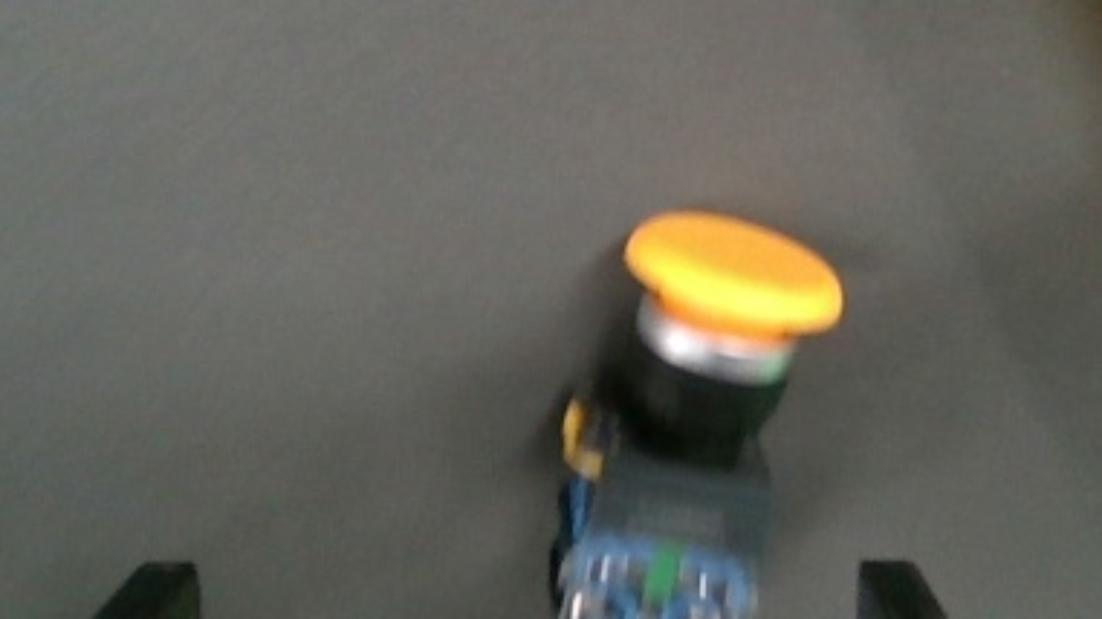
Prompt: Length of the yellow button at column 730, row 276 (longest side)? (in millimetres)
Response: 39 mm.

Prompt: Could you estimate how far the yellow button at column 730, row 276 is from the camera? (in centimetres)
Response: 19.2 cm.

